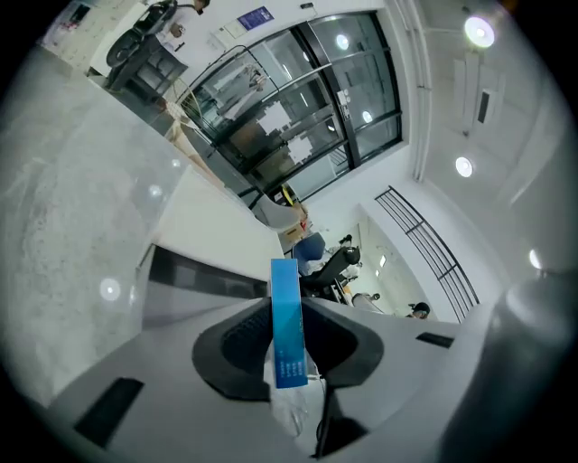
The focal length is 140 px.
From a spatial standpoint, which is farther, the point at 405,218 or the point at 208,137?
the point at 405,218

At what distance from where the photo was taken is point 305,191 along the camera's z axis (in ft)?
12.215

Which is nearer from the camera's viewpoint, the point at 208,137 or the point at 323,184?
the point at 208,137

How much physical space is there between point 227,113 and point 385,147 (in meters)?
4.144

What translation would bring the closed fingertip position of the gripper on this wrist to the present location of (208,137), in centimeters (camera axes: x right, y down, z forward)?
(-142.8, -180.2, 190.3)

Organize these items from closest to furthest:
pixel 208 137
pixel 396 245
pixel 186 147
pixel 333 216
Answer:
pixel 186 147 < pixel 208 137 < pixel 396 245 < pixel 333 216

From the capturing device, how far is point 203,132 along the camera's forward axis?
75.76 inches

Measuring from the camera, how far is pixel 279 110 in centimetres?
201.4

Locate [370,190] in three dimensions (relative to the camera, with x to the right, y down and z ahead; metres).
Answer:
(2.710, -1.316, 3.811)

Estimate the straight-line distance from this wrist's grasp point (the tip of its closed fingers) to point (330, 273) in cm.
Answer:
140.8

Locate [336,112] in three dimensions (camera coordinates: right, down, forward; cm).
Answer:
(106.3, -248.3, 219.8)

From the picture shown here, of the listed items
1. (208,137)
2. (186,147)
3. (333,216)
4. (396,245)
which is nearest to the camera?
(186,147)

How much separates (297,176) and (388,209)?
9.975ft

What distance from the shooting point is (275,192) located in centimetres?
338.5

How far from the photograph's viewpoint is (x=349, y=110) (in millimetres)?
2148

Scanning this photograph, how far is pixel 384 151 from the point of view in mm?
3086

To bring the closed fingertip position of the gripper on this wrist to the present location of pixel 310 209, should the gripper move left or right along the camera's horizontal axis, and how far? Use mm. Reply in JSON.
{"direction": "right", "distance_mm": 702}

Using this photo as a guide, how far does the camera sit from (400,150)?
112.89 inches

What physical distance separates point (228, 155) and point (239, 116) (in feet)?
2.561

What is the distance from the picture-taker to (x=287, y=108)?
2.003 meters

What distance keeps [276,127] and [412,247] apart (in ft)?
14.268

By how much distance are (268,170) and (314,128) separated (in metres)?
1.351

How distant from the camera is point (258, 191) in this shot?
3.711 ft

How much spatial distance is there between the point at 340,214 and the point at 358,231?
2.018 m

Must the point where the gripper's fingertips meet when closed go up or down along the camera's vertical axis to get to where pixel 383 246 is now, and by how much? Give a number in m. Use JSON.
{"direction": "down", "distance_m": 0.441}

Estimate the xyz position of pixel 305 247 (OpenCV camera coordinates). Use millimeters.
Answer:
(278, 213, 1833)
